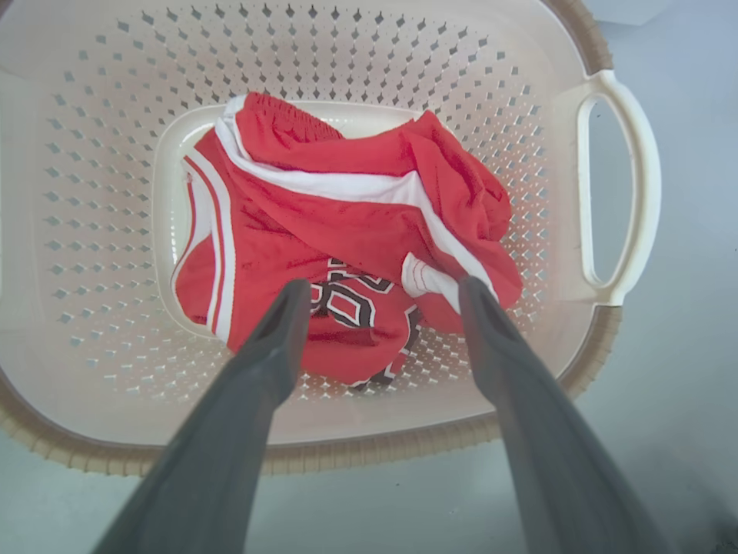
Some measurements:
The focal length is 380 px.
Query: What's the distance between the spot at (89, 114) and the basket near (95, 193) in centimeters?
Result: They're about 4.5 cm apart.
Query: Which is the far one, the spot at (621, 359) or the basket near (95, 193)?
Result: I'd go with the spot at (621, 359).
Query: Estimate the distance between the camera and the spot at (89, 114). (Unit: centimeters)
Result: Maybe 21.3 cm.
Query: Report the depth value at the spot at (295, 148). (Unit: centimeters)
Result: I'd say 22.0 cm.
